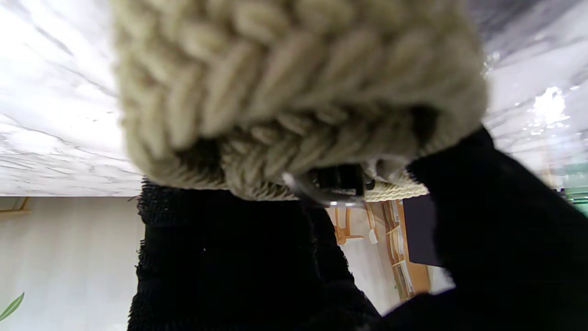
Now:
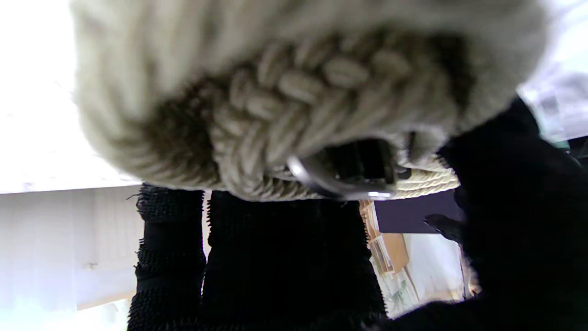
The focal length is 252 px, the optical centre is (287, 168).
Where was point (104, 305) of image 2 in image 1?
hidden
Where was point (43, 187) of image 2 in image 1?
[124, 194]
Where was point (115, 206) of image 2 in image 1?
hidden
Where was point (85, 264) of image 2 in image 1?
hidden
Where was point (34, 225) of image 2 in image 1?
[106, 224]
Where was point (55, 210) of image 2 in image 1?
[123, 212]
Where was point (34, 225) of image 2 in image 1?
[107, 223]
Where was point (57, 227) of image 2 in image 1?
[124, 227]
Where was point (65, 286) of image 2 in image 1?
[127, 279]
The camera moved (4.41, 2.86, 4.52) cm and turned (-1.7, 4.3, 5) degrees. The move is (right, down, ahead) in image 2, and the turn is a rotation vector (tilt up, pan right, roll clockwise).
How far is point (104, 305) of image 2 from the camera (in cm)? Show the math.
Same point in image 1: hidden, so can't triangulate
Depth by eye ≈ 39.3 cm
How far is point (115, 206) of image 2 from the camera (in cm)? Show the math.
Same point in image 1: hidden, so can't triangulate
Depth by eye ≈ 45.0 cm
